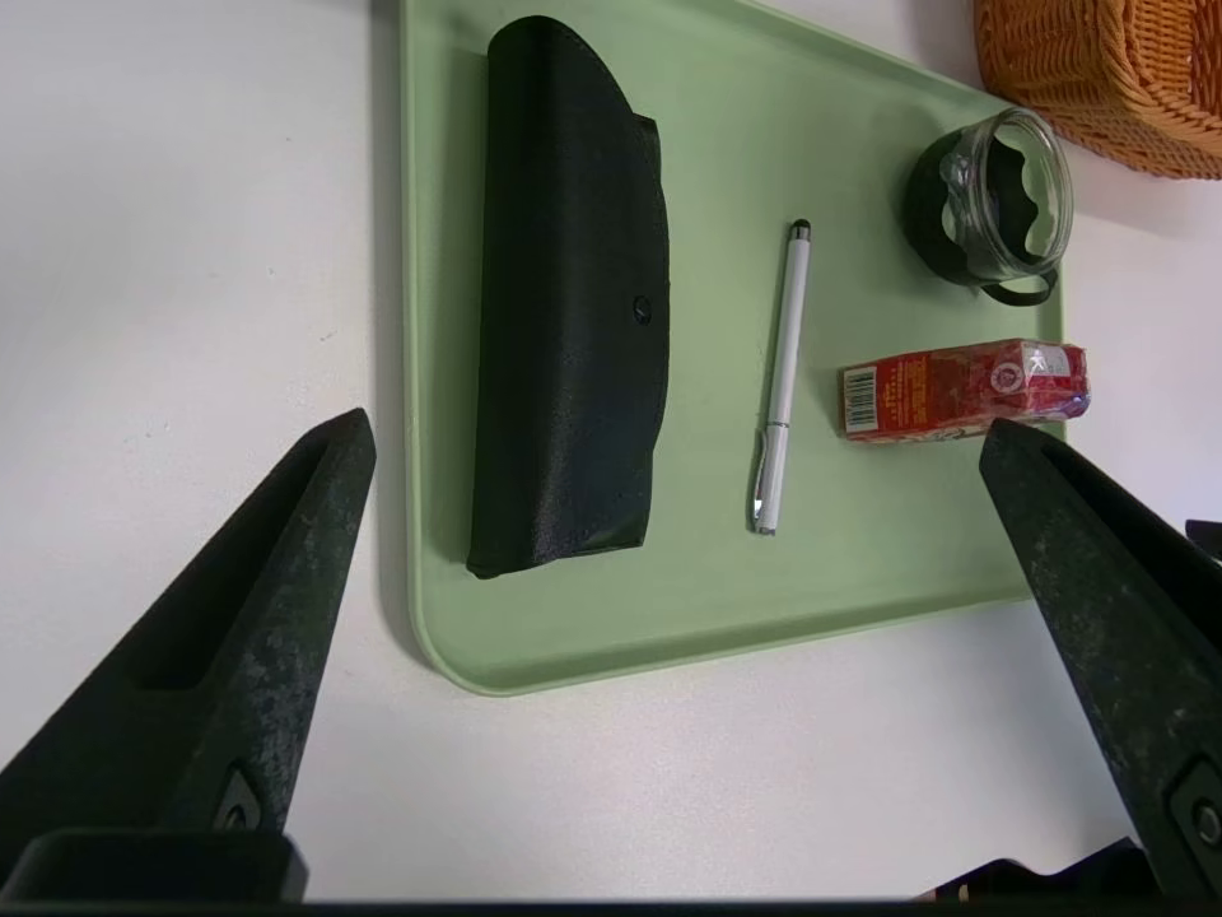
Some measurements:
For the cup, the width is 8 cm.
